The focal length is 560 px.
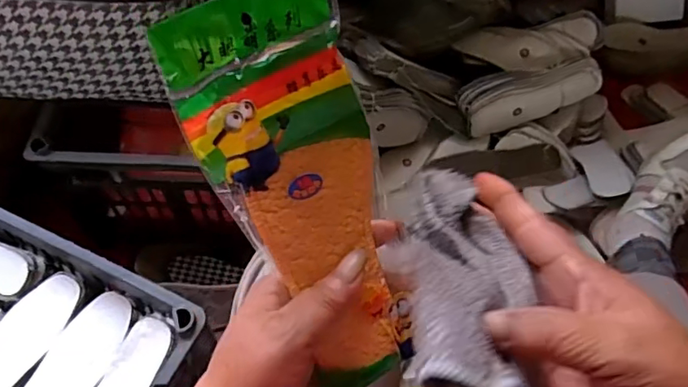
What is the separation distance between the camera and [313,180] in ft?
0.89

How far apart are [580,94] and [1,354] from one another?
935 mm

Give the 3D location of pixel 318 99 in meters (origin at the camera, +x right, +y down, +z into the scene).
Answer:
(-0.012, -0.045, 0.267)

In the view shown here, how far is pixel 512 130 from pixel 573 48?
0.610ft

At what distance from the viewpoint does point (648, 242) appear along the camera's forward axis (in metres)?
0.82

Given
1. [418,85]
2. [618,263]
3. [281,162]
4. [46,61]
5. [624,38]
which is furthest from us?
[624,38]

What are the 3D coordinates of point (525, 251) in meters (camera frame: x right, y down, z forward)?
(0.092, 0.029, 0.292)

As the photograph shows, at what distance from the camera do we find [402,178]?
95.2 cm

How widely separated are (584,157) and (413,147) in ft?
1.01

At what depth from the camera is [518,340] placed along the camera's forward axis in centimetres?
25.1

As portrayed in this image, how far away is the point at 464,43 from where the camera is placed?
1.06 meters

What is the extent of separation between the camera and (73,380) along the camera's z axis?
0.58m

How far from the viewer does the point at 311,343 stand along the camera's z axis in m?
0.26

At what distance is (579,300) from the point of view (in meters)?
0.27

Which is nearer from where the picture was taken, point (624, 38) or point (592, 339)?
point (592, 339)

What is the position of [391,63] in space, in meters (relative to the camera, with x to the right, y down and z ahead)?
(0.074, -0.207, 0.896)

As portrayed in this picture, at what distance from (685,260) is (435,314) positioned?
862mm

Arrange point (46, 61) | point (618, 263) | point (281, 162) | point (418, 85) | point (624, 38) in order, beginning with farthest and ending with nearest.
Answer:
1. point (624, 38)
2. point (418, 85)
3. point (618, 263)
4. point (46, 61)
5. point (281, 162)

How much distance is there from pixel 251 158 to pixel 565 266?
0.16m

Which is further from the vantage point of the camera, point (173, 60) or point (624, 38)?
point (624, 38)

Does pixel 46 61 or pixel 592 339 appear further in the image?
pixel 46 61

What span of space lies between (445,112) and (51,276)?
0.65 meters

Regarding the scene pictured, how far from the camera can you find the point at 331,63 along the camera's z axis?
0.865 ft
